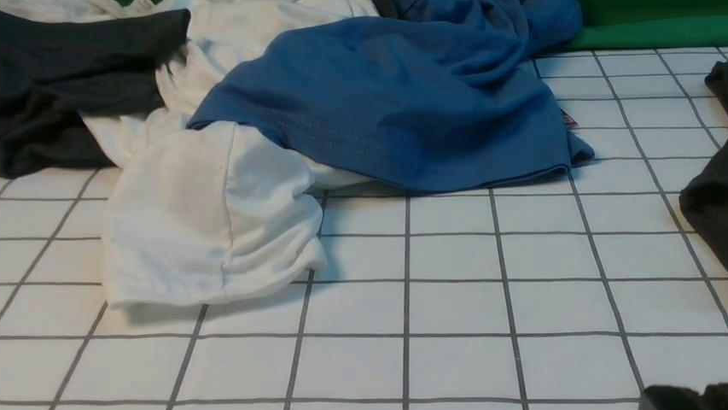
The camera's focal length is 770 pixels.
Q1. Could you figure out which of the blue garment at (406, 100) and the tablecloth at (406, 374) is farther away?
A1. the blue garment

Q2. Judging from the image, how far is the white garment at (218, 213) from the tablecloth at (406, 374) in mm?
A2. They're about 132 millimetres apart.

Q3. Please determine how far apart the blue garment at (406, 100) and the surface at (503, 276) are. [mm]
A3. Around 121 millimetres.

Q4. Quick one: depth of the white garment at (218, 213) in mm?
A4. 395 millimetres from the camera.

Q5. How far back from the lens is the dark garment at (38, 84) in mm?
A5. 504 millimetres from the camera.

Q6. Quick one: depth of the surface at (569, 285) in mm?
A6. It's 375 millimetres away.

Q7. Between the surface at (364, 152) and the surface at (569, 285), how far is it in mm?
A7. Around 138 millimetres, point to point.

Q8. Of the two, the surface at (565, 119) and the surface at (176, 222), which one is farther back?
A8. The surface at (565, 119) is the more distant one.

